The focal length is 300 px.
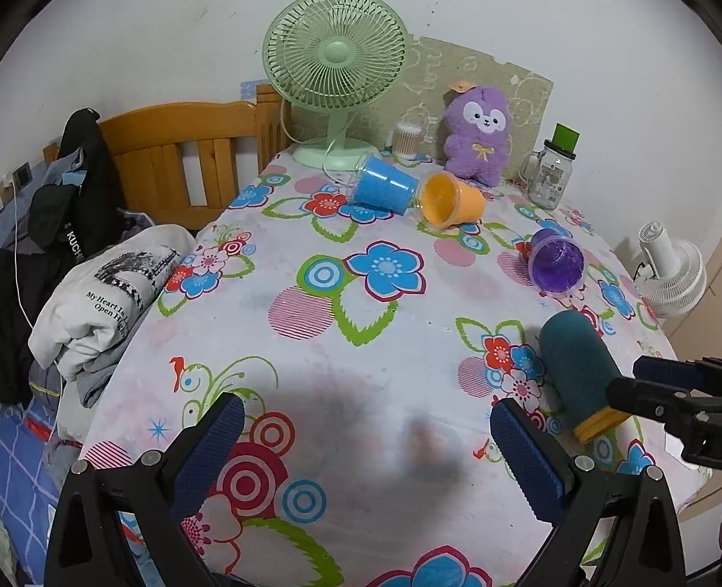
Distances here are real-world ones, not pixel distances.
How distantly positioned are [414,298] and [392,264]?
5.1 cm

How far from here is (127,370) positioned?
0.598ft

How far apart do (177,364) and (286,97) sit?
412 mm

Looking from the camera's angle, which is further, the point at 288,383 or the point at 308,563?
the point at 288,383

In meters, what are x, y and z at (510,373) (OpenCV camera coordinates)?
(0.128, 0.067, 0.225)

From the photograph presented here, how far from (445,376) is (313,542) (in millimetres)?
155

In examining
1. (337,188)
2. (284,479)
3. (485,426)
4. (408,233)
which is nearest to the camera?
(284,479)

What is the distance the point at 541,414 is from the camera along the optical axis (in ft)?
0.646

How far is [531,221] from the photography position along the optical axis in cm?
45.9

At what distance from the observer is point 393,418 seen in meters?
0.191

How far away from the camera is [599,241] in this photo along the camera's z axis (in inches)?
18.72

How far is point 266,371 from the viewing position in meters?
0.206

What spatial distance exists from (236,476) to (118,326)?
308mm

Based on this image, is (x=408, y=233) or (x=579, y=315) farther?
(x=408, y=233)

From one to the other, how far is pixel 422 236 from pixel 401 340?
16.8 centimetres

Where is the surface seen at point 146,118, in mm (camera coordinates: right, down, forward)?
(-539, -451, 506)

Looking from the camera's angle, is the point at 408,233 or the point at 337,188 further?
the point at 337,188

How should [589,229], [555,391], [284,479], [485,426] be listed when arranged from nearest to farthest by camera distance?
[284,479] < [485,426] < [555,391] < [589,229]

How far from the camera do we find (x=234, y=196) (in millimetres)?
686

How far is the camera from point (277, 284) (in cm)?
27.3

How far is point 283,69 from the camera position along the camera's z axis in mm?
339

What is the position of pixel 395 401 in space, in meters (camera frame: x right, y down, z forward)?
(0.025, 0.077, 0.201)

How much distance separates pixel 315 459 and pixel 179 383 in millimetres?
117
